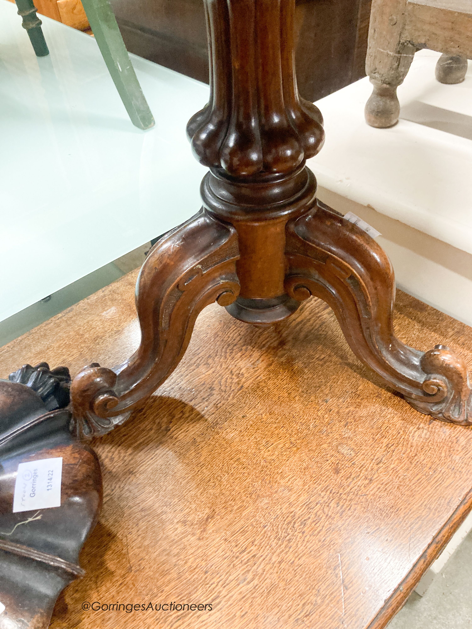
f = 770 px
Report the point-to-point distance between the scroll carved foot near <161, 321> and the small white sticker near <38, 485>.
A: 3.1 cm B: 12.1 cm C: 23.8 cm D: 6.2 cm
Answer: C
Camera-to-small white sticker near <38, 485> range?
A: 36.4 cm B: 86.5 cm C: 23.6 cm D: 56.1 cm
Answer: B
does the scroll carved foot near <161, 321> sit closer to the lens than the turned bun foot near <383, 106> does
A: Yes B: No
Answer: A
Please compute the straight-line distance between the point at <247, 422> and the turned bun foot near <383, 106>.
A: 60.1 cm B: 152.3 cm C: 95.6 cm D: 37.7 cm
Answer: A
